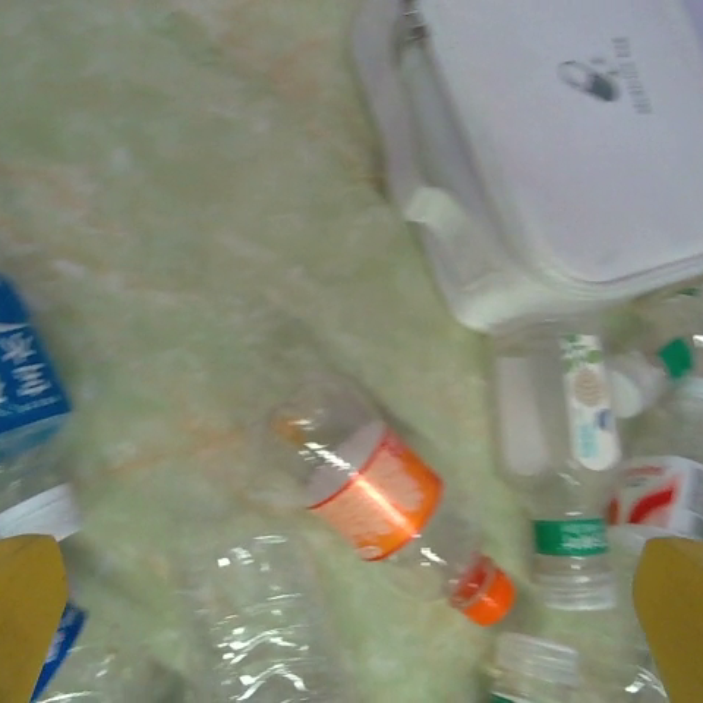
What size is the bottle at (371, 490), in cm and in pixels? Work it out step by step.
True size ≈ 15.6 cm
Edges: (288, 399), (493, 623)
Apparent size = sqrt((493 - 288)^2 + (623 - 399)^2) = 304 px
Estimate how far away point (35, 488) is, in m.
0.227
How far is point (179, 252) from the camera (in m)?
0.316
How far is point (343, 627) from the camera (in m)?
0.298
